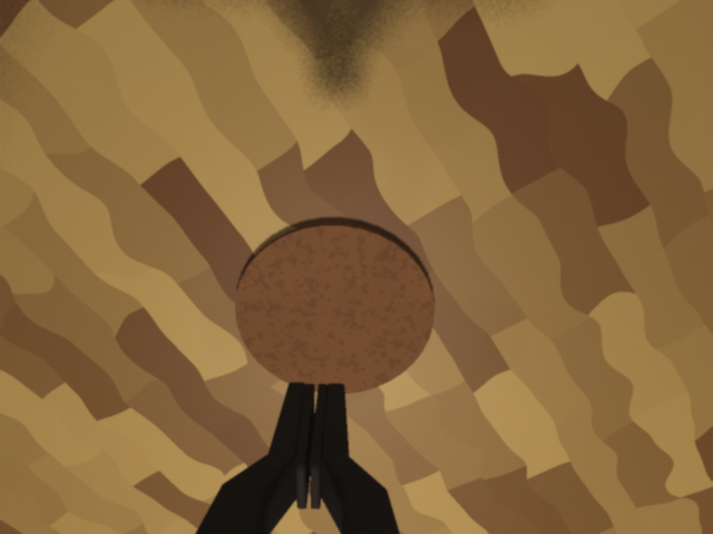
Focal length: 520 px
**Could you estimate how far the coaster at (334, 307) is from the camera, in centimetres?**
26.6 cm

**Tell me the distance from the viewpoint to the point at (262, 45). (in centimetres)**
21.3 cm

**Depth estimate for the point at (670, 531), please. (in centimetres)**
35.1 cm

